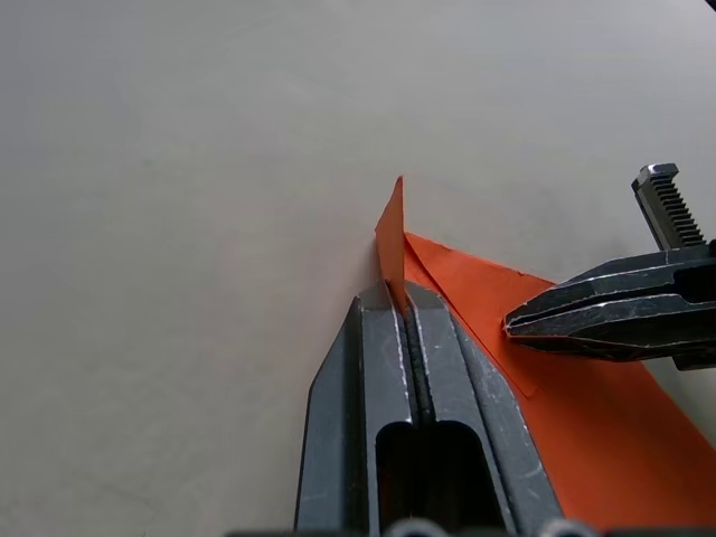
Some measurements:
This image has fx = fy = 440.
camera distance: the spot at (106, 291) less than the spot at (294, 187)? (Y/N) Y
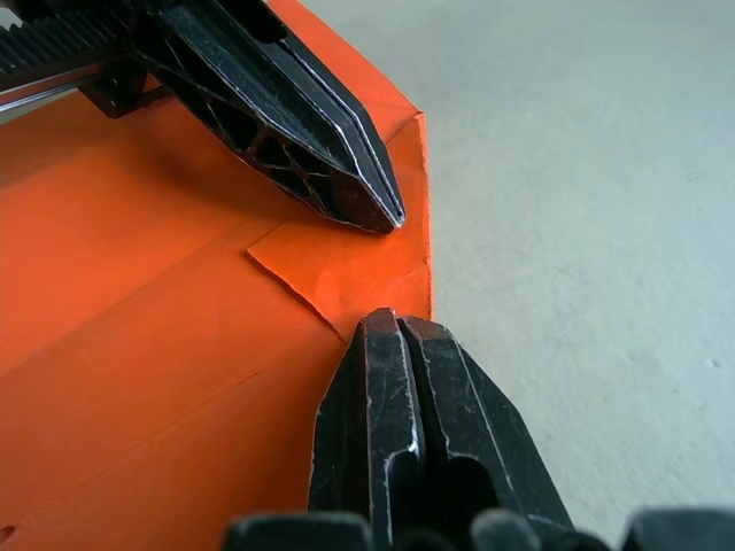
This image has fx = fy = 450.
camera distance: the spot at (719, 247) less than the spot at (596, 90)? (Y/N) Y
